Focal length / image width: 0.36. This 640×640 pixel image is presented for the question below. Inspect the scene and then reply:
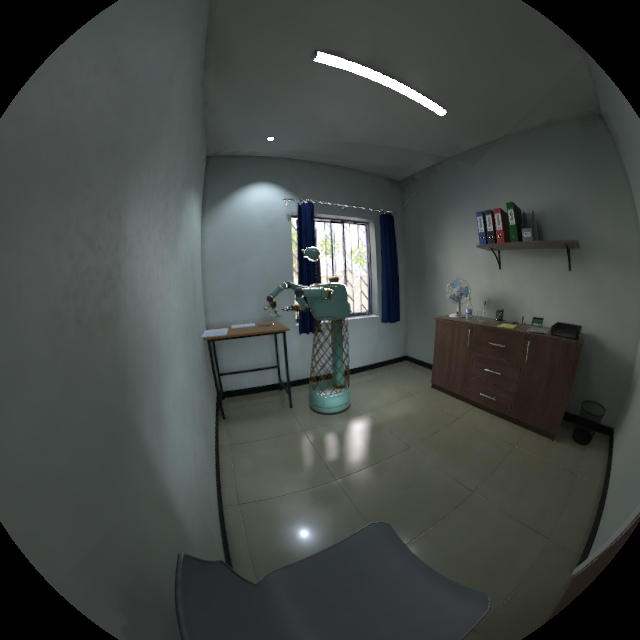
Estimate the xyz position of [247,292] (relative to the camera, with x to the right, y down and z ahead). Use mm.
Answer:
(-743, -282, 2244)

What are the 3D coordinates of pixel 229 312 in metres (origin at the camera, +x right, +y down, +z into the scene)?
(-0.922, -0.076, 2.197)

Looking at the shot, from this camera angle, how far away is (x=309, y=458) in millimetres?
1371

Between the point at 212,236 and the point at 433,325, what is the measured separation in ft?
9.128

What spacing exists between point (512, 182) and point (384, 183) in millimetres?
1771

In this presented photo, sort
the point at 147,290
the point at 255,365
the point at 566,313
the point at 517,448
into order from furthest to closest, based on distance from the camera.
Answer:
the point at 255,365, the point at 566,313, the point at 517,448, the point at 147,290

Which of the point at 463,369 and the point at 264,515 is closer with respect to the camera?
the point at 264,515

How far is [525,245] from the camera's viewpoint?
1.274 metres

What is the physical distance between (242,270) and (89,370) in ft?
6.823

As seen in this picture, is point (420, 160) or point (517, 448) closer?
point (517, 448)

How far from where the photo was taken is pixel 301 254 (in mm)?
2364

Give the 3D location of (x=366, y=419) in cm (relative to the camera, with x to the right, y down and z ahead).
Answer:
(40.3, 86.3, 182.1)

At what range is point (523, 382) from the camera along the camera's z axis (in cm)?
123.7

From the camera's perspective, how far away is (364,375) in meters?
2.795

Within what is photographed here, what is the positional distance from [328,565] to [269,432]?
1434 millimetres

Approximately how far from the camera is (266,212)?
2199 millimetres

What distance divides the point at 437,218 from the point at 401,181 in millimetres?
917

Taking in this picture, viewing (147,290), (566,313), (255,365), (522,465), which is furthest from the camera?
(255,365)

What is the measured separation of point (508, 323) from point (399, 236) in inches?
74.64

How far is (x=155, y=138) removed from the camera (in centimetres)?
44.7

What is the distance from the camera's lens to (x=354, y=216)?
2.601 m

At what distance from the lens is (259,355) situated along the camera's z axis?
93.44 inches

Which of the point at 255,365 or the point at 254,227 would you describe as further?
the point at 255,365
